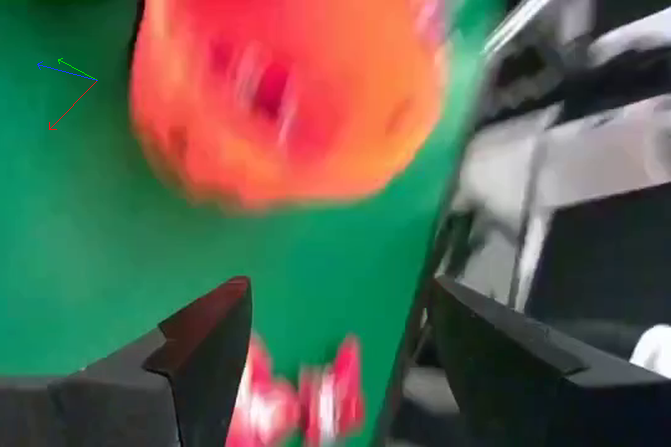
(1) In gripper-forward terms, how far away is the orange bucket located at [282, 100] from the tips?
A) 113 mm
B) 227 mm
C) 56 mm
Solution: B
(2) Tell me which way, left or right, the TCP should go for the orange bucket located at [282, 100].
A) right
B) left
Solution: B
